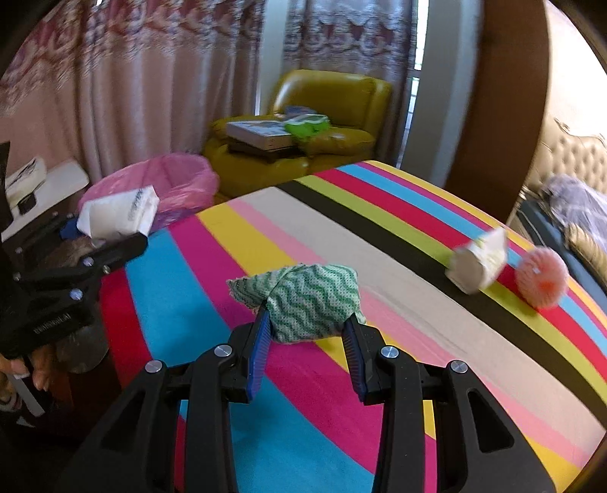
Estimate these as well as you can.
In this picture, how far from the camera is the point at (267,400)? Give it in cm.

Approx. 12.4 cm

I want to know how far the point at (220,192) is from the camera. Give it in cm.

Approx. 119.5 cm

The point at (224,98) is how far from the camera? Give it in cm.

Approx. 126.9 cm

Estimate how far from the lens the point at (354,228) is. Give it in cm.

Approx. 27.8 cm

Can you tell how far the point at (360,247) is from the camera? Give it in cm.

Approx. 25.1 cm

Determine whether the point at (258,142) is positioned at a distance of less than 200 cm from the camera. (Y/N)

Y

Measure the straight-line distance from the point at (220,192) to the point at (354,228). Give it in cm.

Approx. 109.6 cm

